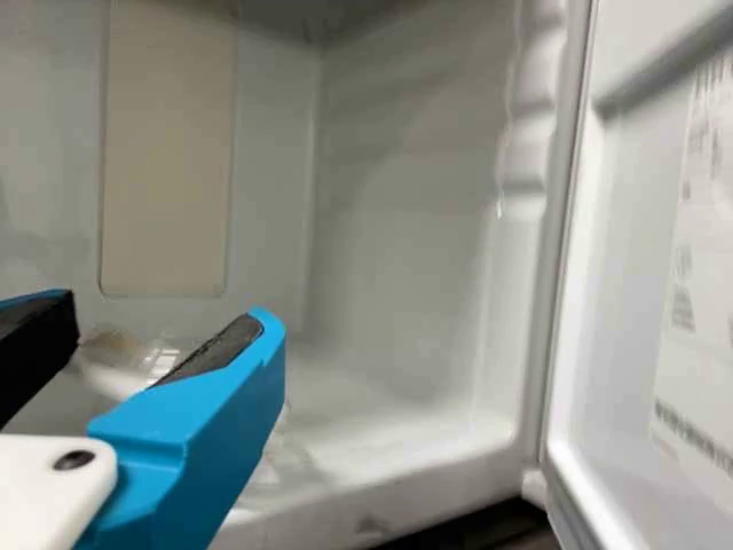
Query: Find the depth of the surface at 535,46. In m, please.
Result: 0.268
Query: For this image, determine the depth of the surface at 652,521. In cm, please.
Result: 16.1
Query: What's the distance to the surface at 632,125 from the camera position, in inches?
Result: 7.8
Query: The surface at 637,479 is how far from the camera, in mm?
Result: 173
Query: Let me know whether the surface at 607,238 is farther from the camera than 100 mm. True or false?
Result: True.
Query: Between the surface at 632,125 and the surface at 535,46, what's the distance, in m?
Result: 0.095
